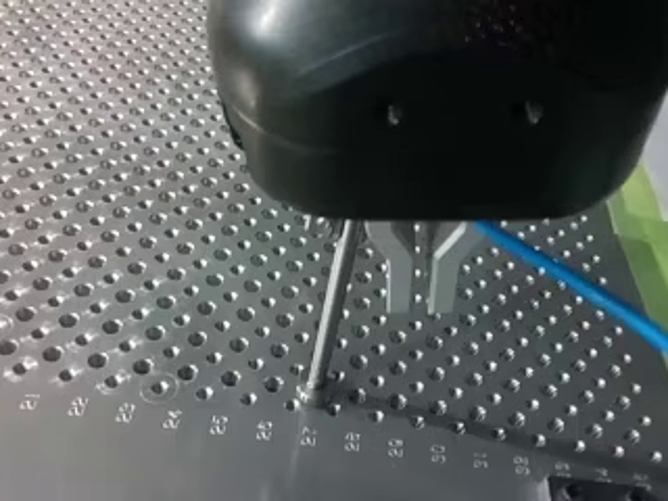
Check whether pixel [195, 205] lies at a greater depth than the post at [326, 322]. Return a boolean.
True
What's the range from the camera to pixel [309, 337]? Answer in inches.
12.8 in
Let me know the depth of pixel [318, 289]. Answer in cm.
35.0 cm
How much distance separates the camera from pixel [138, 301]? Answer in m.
0.326 m
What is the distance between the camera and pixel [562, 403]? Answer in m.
0.317 m
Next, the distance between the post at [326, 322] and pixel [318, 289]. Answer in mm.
89 mm
